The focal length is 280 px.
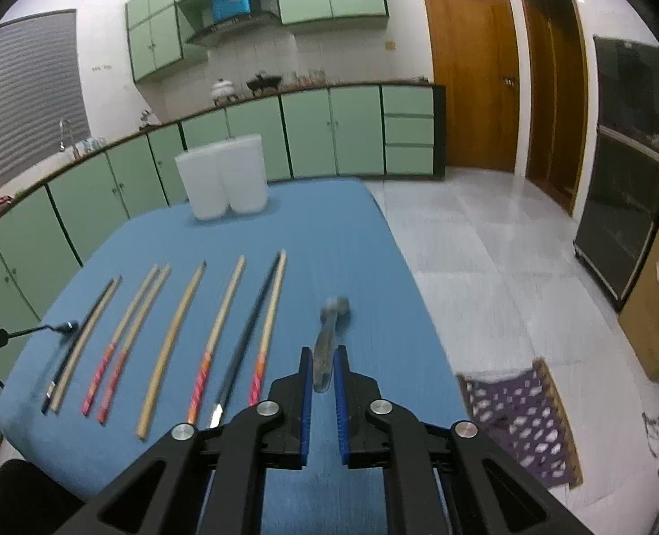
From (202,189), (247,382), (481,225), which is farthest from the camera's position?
(481,225)

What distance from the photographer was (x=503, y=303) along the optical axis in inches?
35.47

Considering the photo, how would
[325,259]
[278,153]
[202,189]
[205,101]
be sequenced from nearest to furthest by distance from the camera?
1. [325,259]
2. [202,189]
3. [278,153]
4. [205,101]

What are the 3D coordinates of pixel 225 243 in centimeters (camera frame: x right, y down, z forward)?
(-14.8, -3.6, 37.6)

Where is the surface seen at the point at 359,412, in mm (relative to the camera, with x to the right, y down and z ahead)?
(10, 46, 79)

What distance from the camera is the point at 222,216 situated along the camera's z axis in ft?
1.515

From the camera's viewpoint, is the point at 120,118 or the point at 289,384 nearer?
the point at 289,384

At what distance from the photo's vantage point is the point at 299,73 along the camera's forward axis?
2.062 meters

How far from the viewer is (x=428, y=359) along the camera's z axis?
0.636 ft

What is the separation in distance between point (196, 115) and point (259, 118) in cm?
58.6

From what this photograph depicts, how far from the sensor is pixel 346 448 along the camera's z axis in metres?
0.064

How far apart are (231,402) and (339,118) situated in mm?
2041

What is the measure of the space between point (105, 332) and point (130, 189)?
1773 mm

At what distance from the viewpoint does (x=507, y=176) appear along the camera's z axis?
218.1cm

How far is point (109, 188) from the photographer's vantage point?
1.299 meters

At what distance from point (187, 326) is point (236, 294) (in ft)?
0.205

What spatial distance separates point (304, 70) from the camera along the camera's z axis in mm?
2041

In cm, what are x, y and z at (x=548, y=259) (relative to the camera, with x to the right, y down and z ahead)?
(112.1, -6.0, 108.5)

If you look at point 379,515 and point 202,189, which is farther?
point 202,189

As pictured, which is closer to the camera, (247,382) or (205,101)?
(247,382)

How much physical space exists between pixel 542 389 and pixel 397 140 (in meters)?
1.900

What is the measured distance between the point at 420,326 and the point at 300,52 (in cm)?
266.2

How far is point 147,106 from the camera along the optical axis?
2.024 meters
